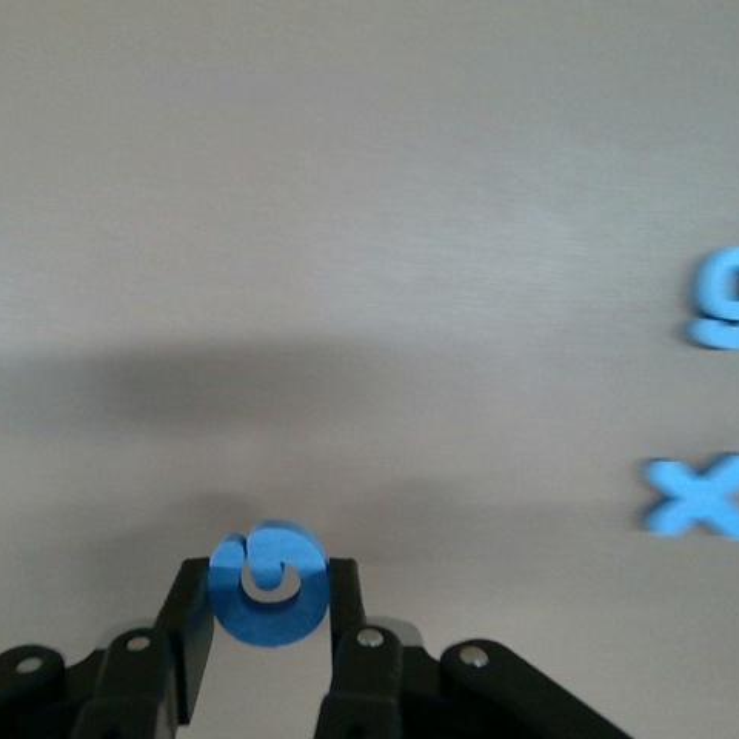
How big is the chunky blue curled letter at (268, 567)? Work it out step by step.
Actual size ≈ 3.1 cm
Endpoints: (268, 521), (268, 645)
Apparent size = 645 - 521 = 124 px
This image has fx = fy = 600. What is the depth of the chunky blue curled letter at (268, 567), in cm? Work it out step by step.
Distance = focal length × actual size / apparent size = 600 × 3.1 / 124 = 15.0 cm
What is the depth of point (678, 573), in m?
0.20
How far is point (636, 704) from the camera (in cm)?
20.8
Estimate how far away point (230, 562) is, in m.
0.15
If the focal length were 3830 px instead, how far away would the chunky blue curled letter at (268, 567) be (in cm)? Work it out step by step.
Distance = focal length × actual size / apparent size = 3830 × 3.1 / 124 = 95.8 cm
